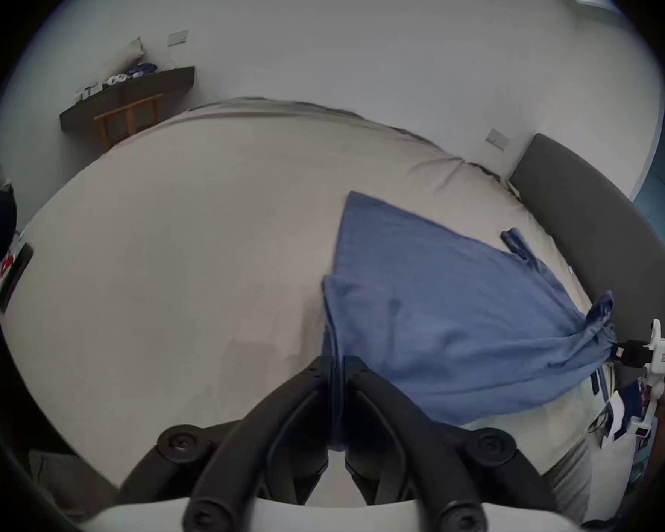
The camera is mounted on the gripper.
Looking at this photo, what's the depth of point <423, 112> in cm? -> 96.9
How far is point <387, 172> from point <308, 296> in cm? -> 44.9
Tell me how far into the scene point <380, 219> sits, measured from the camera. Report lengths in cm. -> 36.2
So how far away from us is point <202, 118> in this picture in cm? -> 58.8
